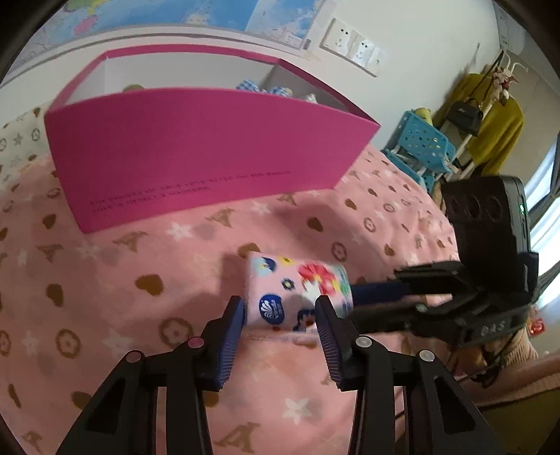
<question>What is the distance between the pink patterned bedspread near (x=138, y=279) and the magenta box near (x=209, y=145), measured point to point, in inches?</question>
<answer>Around 4.0 inches, point to point.</answer>
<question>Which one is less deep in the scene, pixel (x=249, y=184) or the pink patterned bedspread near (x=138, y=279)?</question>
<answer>That would be the pink patterned bedspread near (x=138, y=279).</answer>
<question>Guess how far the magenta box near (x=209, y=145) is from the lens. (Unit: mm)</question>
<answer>Around 133 millimeters.</answer>
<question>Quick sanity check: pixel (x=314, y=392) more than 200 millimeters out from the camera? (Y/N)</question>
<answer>N</answer>
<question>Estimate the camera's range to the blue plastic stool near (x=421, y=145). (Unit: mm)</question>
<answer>713 millimeters or so.</answer>
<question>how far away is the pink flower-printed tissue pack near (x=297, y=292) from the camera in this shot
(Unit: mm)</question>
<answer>About 126 millimeters.</answer>
